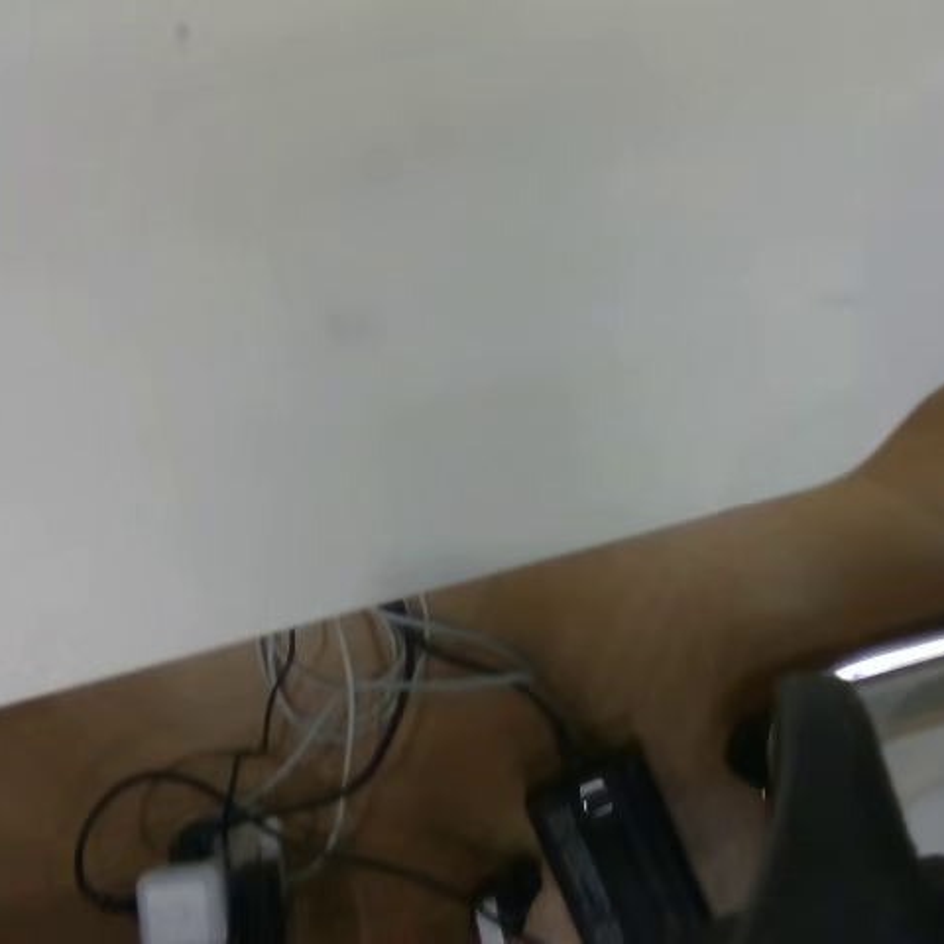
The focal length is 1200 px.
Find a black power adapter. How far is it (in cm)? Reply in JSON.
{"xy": [612, 852], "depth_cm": 110.5}
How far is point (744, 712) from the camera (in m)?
1.144
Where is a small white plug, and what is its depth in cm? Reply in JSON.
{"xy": [185, 903], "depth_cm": 102.5}
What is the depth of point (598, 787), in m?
1.107
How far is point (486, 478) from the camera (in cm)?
43.0
